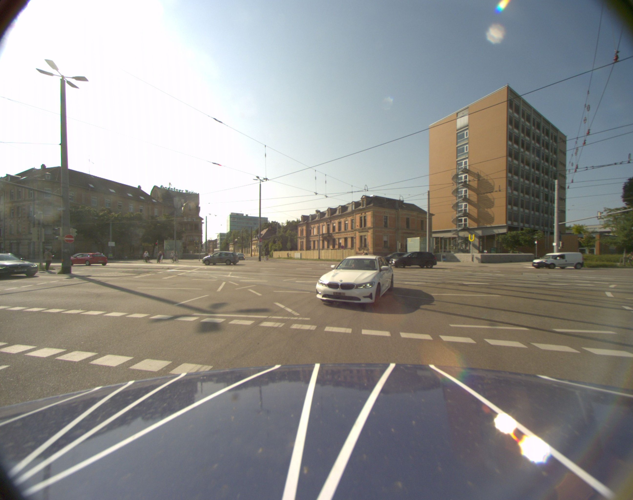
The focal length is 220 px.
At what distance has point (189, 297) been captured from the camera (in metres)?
8.23

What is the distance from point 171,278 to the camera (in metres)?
14.3

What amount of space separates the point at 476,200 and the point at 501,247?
490 inches

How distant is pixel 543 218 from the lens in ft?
200

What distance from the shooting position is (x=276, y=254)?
262ft

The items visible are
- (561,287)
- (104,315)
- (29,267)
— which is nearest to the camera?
(104,315)

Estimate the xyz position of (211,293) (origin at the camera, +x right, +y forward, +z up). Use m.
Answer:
(-4.28, 8.96, -1.67)

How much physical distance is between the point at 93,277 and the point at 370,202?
43700 millimetres

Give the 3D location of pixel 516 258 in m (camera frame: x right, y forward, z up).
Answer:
(33.00, 36.83, -1.08)

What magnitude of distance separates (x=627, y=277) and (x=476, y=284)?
12622 millimetres

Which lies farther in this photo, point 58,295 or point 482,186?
point 482,186

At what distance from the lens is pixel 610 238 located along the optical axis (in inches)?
1140

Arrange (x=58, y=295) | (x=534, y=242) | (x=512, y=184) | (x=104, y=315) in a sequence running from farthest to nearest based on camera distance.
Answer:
(x=512, y=184) > (x=534, y=242) > (x=58, y=295) > (x=104, y=315)

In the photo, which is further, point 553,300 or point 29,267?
point 29,267

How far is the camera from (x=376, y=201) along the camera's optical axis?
4776 cm

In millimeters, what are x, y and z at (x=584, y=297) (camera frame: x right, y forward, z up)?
(10450, 8709, -1762)

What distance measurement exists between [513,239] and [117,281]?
62.4 m

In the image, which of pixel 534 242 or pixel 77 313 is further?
pixel 534 242

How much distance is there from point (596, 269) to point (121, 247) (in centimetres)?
8548

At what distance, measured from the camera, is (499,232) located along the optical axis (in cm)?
5030

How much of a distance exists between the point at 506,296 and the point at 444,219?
5932 cm

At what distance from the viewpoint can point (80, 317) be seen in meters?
6.00

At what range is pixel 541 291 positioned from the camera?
9939mm
